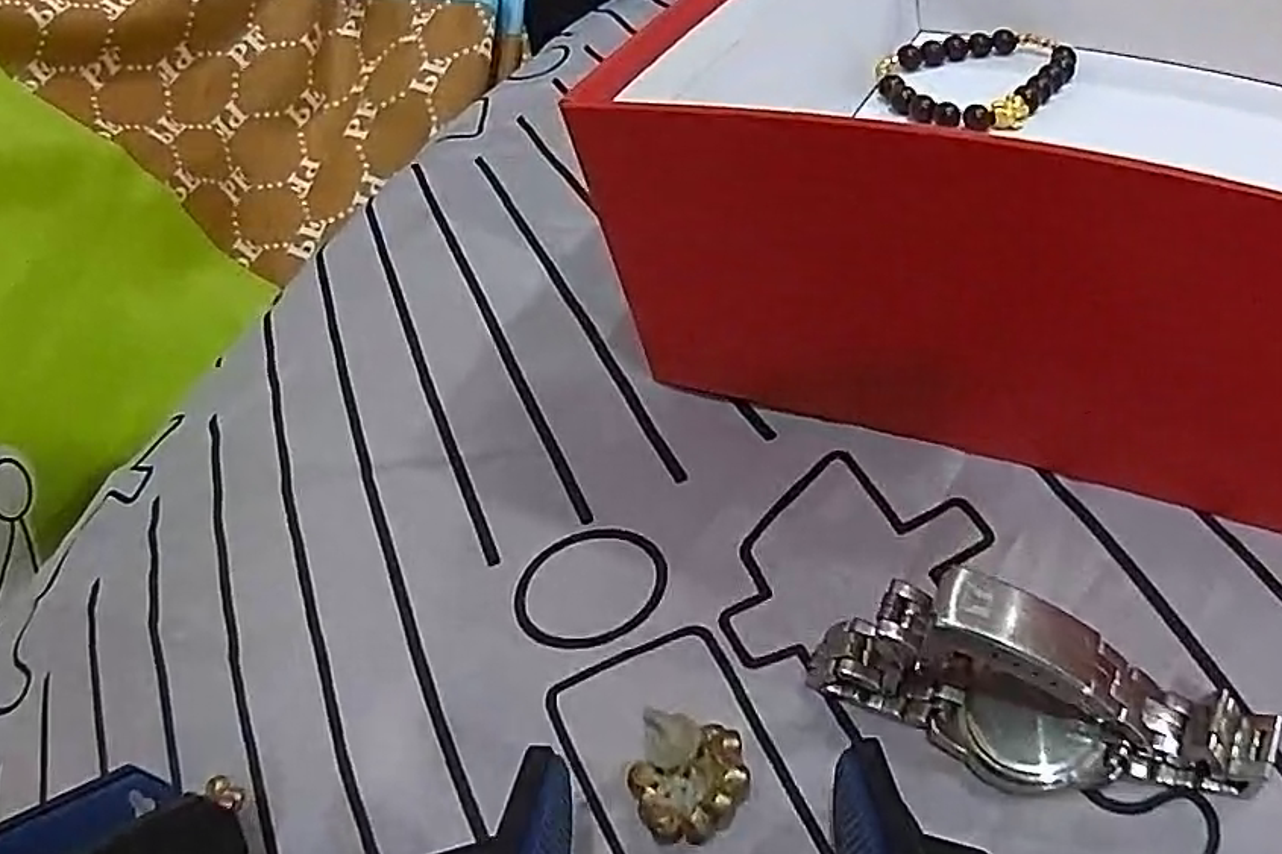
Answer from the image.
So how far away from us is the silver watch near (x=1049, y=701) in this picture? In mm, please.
~130 mm

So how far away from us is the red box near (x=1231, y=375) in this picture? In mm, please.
~120 mm

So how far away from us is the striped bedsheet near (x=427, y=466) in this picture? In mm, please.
~189 mm

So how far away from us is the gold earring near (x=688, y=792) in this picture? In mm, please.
~134 mm

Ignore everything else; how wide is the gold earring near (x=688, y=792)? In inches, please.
~0.7 in

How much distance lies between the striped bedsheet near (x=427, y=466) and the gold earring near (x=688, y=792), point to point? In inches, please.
~3.7 in

